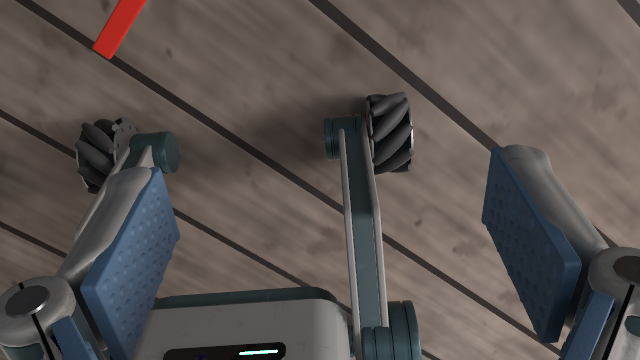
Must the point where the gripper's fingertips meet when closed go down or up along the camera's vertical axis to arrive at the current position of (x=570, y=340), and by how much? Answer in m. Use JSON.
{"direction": "down", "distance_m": 0.020}

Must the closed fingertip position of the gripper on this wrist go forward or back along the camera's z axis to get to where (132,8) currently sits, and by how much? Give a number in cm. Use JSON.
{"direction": "forward", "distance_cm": 24.6}

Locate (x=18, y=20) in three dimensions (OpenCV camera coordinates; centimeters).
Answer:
(-39.3, -20.8, 65.5)

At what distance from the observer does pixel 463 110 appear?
73.1 centimetres

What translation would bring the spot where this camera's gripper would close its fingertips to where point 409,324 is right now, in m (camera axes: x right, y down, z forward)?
(0.092, 0.146, 0.393)

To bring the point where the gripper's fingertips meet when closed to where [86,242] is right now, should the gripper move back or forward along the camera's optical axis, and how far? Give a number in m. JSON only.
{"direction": "back", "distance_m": 0.027}

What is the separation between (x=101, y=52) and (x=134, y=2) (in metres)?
0.052

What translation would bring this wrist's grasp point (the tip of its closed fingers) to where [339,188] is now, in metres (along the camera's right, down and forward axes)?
(0.030, 0.008, 0.674)

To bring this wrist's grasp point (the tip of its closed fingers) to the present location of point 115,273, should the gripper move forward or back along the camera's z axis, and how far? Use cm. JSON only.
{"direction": "back", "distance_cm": 3.0}

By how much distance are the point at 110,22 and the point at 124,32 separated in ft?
0.039

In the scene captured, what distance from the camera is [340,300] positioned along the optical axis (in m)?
0.959

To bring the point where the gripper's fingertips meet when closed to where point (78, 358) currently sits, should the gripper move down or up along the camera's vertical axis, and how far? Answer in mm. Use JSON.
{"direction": "down", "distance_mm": 24}

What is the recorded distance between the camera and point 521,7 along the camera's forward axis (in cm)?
64.8

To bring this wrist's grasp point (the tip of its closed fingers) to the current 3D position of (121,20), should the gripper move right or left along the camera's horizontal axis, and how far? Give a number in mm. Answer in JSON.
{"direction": "left", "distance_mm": 155}

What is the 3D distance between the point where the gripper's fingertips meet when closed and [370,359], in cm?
42.8

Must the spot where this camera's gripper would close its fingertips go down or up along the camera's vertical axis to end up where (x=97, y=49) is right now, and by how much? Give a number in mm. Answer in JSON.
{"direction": "up", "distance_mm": 110}

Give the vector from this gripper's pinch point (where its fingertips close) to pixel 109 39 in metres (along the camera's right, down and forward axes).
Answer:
(-0.168, -0.116, 0.259)

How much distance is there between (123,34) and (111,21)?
0.012 m

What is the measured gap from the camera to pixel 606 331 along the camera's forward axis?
82mm

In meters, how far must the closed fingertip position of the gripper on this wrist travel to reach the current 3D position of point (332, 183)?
0.668
